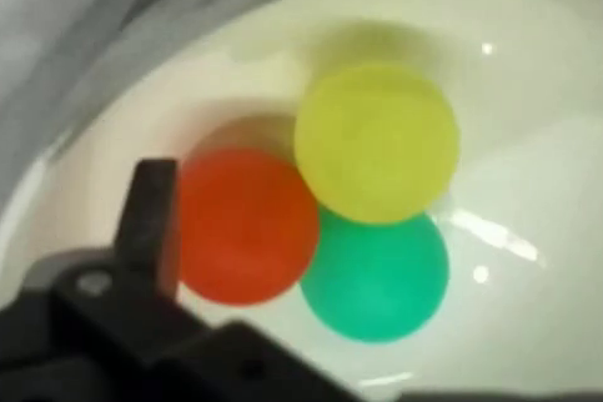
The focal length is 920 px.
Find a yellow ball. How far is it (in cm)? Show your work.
Location: (377, 127)
Endpoints: (294, 144), (458, 144)
Size in the image = 458 - 294 = 164 px
Physical size ≈ 4.0 cm
Distance from the camera = focal length * physical size / size in the image = 920 * 4.0 / 164 = 22.4 cm
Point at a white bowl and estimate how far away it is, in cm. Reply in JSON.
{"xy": [599, 80], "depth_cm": 22.6}
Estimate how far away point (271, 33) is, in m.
0.221
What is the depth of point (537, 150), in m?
0.248
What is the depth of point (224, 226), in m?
0.224
